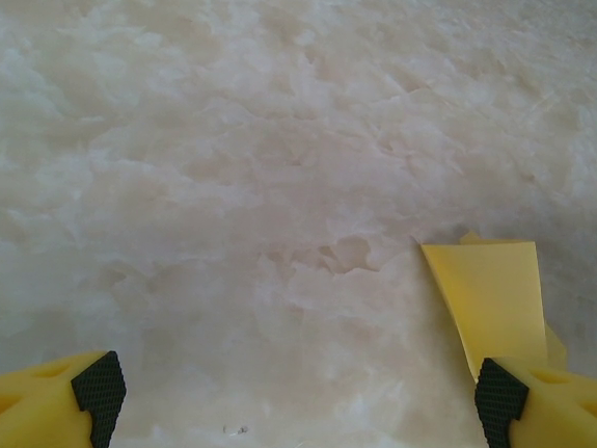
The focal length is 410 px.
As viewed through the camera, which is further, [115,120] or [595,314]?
[595,314]

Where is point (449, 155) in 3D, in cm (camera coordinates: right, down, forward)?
(13.3, -6.0, 36.0)

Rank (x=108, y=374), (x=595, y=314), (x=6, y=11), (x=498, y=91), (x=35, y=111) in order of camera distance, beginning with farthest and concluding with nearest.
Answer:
(x=498, y=91) → (x=595, y=314) → (x=6, y=11) → (x=35, y=111) → (x=108, y=374)

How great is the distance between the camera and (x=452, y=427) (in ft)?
0.835

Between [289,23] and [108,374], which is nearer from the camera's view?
[108,374]

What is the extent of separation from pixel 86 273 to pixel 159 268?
0.126 feet

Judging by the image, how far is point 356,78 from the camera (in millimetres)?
362

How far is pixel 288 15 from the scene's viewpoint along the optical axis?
369 millimetres

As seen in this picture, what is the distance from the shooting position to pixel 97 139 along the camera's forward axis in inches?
10.19

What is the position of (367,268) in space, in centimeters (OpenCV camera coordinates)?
(4.7, 3.1, 28.4)

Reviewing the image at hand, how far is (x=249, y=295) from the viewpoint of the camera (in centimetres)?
24.9

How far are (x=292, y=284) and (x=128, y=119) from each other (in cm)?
15.5

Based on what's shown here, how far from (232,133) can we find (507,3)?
0.438 metres

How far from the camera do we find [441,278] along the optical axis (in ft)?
0.950

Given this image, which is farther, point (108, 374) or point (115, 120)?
point (115, 120)

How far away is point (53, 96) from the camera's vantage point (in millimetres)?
262

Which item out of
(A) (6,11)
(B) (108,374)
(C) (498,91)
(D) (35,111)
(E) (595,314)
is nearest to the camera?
(B) (108,374)

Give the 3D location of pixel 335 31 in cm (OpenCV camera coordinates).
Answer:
(3.5, -17.9, 38.0)

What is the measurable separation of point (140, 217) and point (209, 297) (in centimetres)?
6.4

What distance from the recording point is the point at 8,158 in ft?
0.774

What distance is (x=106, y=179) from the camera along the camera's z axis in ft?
0.821

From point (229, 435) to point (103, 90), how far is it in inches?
9.12

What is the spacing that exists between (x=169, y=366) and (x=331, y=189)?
16.2 cm
